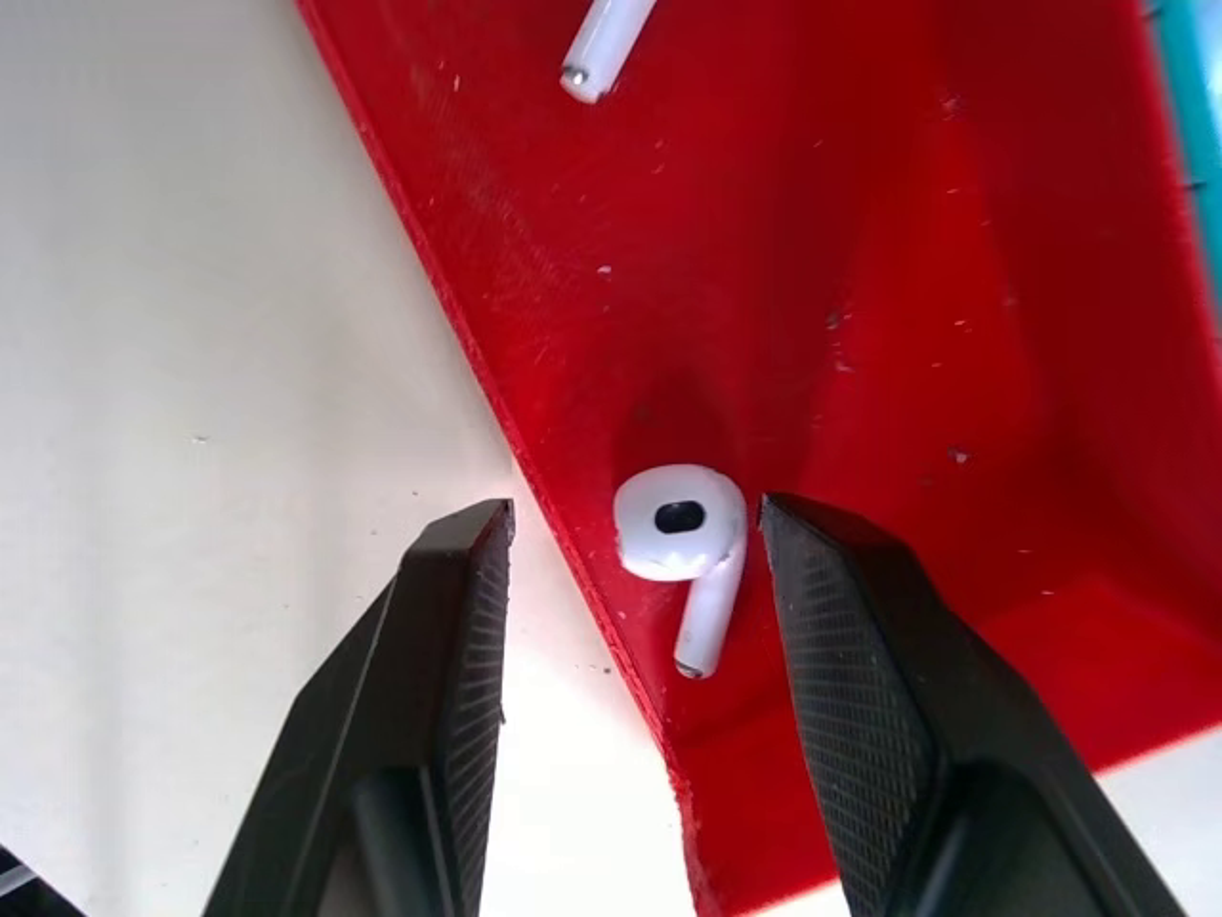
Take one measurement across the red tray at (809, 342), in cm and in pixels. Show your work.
Physical span ≈ 8.7 cm
Edges: (518, 461), (1184, 189)
Span in the image = √((1184 − 518)² + (461 − 189)²) = 719 px
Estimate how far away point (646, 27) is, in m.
0.098
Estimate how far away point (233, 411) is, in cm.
11.5
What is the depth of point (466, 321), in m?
0.108
